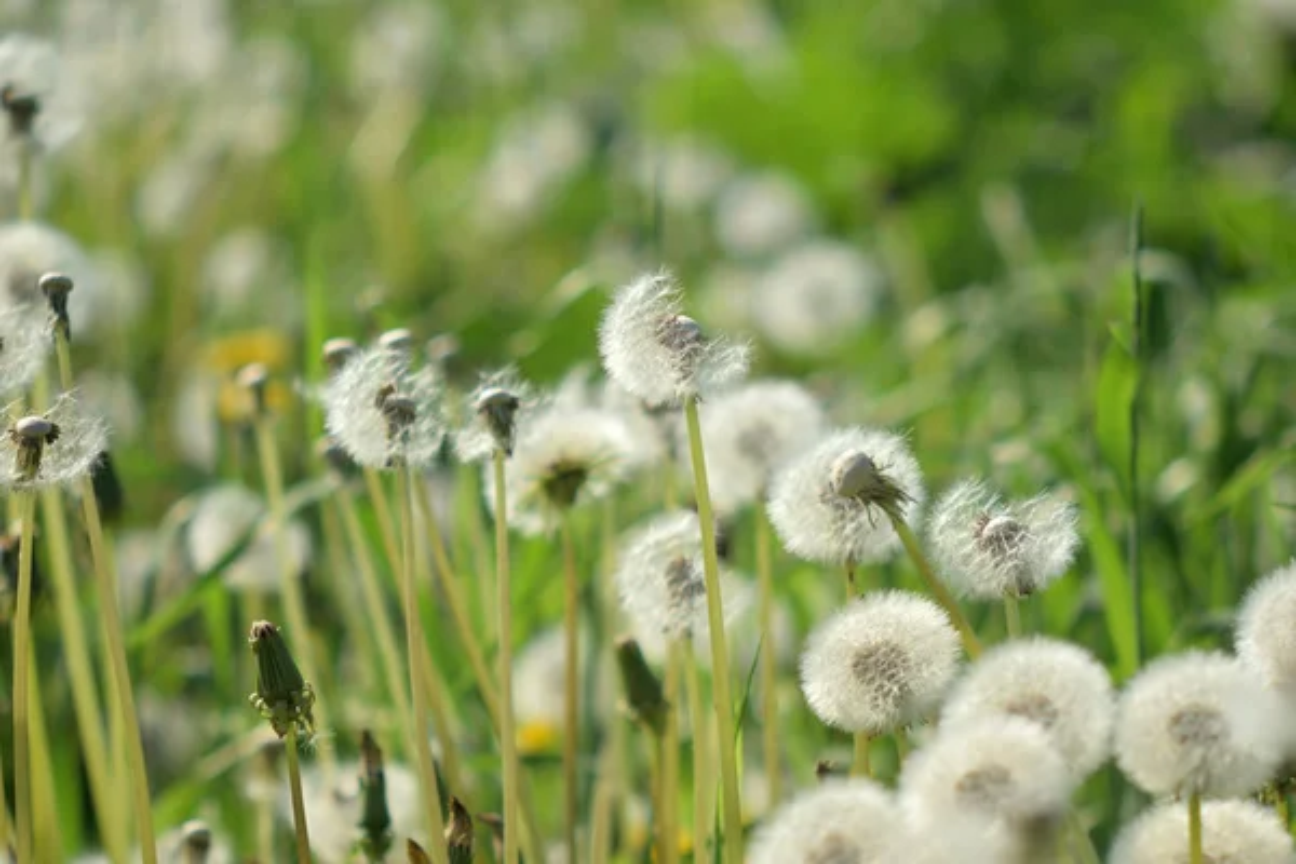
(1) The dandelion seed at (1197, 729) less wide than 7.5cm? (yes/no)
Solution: Yes
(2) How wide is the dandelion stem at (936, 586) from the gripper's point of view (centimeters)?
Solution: 0.4cm
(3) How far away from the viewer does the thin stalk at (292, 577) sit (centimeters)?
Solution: 99.4cm
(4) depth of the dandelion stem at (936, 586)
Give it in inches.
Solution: 28.4in
